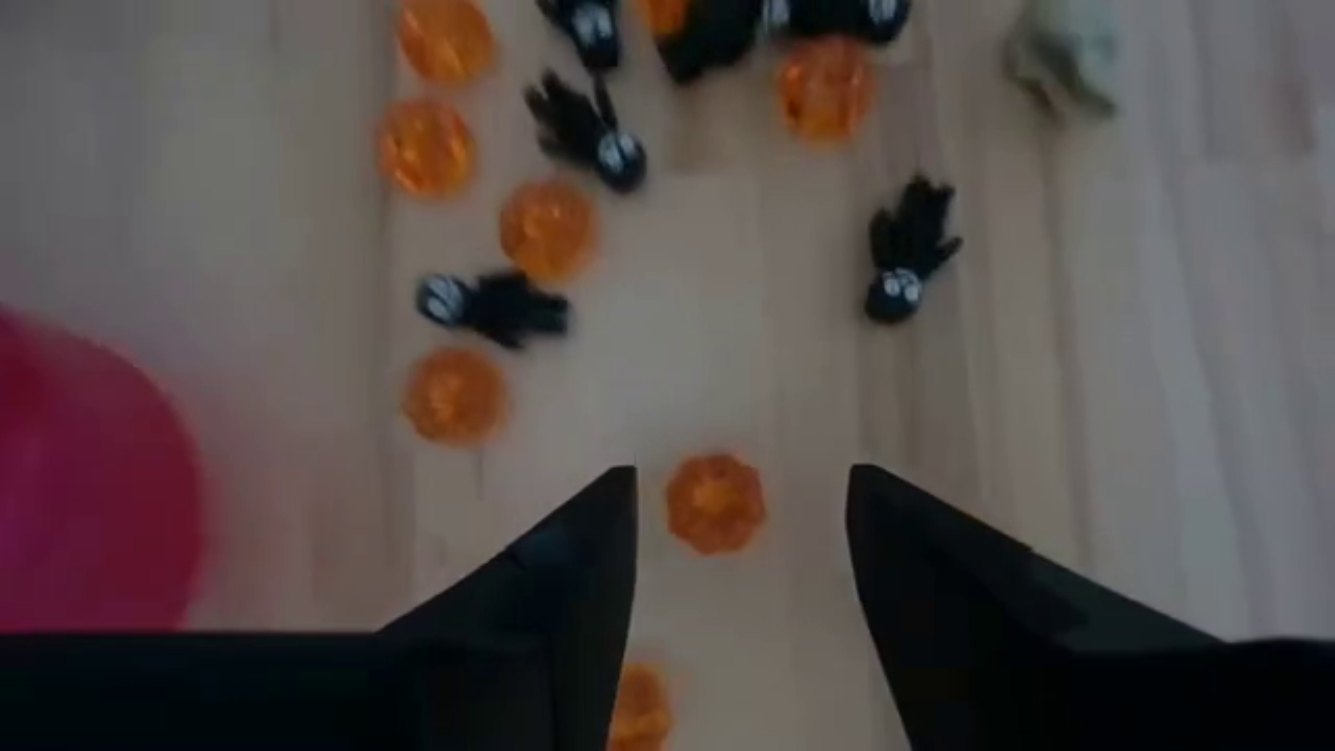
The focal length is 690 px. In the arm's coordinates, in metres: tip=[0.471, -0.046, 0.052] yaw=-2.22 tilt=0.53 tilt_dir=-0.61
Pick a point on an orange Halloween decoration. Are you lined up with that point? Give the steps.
Orange Halloween decoration: at (716, 501)
Where the gripper would land: (724, 495)
Offset right in the image ≈ -0.002 m
Offset up in the image ≈ -0.002 m
Image right, in the arm's axes = (cos(yaw), sin(yaw)) = (cos(-2.22), sin(-2.22)) = (-0.605, -0.797)
Image up, in the arm's axes = (-sin(yaw), cos(yaw)) = (0.797, -0.605)
Move = offset right × image right + offset up × image up = -0.002 × (-0.605, -0.797) + (-0.002) × (0.797, -0.605) = (0.000, 0.003) m
New position = tip + move = (0.471, -0.046) + (0.000, 0.003) = (0.471, -0.043) m
Distance to move = √(0.000² + 0.003²) = 0.003 m
Lined up (within 0.02 m)? 0.003 < 0.02, so yes
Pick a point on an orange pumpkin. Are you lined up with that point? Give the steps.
Orange pumpkin: at (827, 84)
Where the gripper would land: (724, 495)
Offset right in the image ≈ 0.025 m
Offset up in the image ≈ 0.101 m
Image right, in the arm's axes = (cos(yaw), sin(yaw)) = (cos(-2.22), sin(-2.22)) = (-0.605, -0.797)
Image up, in the arm's axes = (-sin(yaw), cos(yaw)) = (0.797, -0.605)
Move = offset right × image right + offset up × image up = 0.025 × (-0.605, -0.797) + 0.101 × (0.797, -0.605) = (0.065, -0.081) m
New position = tip + move = (0.471, -0.046) + (0.065, -0.081) = (0.536, -0.127) m
Distance to move = √(0.065² + (-0.081)²) = 0.104 m
Lined up (within 0.02 m)? 0.104 ≥ 0.02, so no
